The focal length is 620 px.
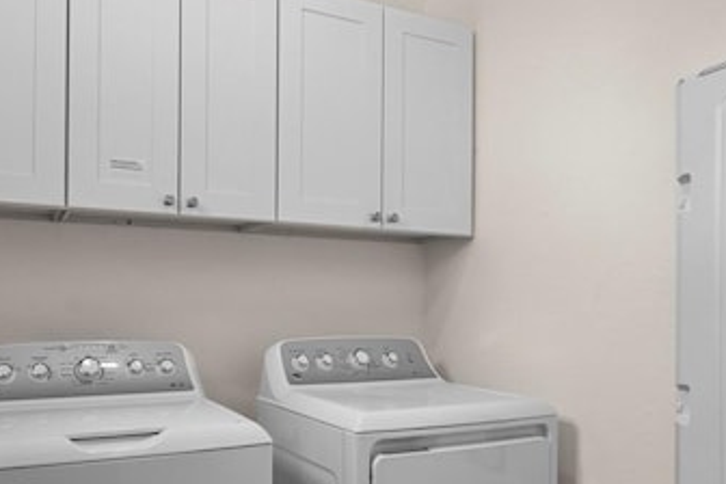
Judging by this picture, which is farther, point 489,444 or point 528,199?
point 528,199

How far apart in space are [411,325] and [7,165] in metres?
1.65

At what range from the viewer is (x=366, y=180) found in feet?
7.28

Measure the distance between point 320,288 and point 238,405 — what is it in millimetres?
559

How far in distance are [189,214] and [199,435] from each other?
76cm

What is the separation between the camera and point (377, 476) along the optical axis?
61.0 inches

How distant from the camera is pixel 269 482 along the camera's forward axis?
56.5 inches

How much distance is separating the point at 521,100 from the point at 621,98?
1.33ft

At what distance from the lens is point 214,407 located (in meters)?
1.73

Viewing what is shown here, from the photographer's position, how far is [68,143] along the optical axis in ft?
5.71

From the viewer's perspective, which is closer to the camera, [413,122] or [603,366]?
[603,366]

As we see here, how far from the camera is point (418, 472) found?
5.25ft

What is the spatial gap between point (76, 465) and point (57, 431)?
0.14 metres

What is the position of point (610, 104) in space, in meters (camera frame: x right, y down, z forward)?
(0.74, -0.40, 1.96)

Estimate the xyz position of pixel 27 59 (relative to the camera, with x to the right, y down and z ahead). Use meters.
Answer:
(-0.93, -0.50, 1.71)

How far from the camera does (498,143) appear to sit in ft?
7.76

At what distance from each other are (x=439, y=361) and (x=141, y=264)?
1.25 metres

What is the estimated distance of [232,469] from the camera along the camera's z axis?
1389mm

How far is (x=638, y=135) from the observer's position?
1872mm

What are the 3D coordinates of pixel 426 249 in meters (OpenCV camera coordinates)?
(0.27, 0.04, 2.72)

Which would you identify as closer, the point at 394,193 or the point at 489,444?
the point at 489,444
